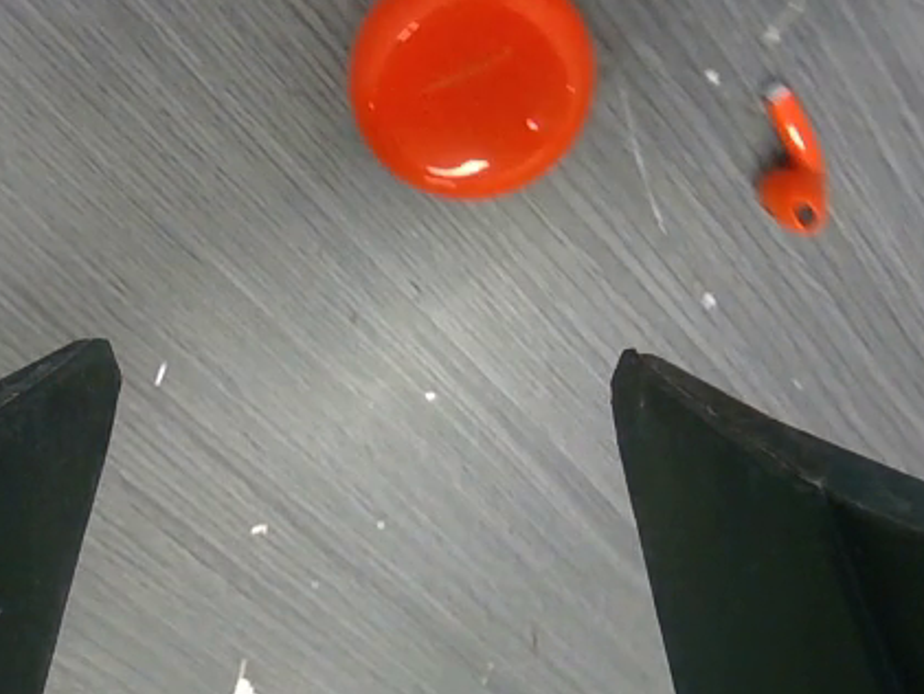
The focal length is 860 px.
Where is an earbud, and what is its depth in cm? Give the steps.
Location: (795, 185)
Opposite edges: (792, 91), (792, 229)
Span in the image = 229 − 91 = 138 px
True span ≈ 3.0 cm
Distance = focal length × true span / span in the image = 860 × 3.0 / 138 = 18.7 cm
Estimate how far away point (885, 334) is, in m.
0.213
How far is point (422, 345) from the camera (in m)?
0.216
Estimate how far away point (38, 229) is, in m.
0.202
